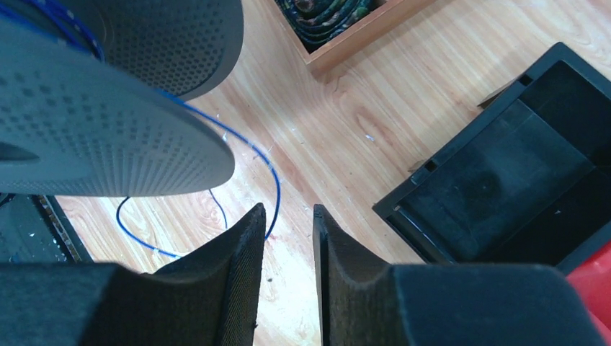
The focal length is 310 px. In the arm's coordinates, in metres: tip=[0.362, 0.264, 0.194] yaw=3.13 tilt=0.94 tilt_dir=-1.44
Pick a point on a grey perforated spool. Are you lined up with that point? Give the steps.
Grey perforated spool: at (100, 138)
Spot straight below the gripper: (328, 200)
Error right in the picture ~ -0.039 m
Error up in the picture ~ 0.025 m
Picture right, in the arm's axes = (cos(yaw), sin(yaw)) = (cos(3.13), sin(3.13)) = (-1.000, 0.012)
Picture up, in the arm's axes = (-sin(yaw), cos(yaw)) = (-0.012, -1.000)
Move = error right * picture right + error up * picture up = -0.039 * (-1.000, 0.012) + 0.025 * (-0.012, -1.000) = (0.039, -0.025) m
Goal = tip + move = (0.362, 0.264) + (0.039, -0.025) = (0.401, 0.239) m
Length of the move = sqrt(0.039**2 + (-0.025)**2) = 0.046 m
Lined up (within 0.02 m)? 0.046 >= 0.02, so no
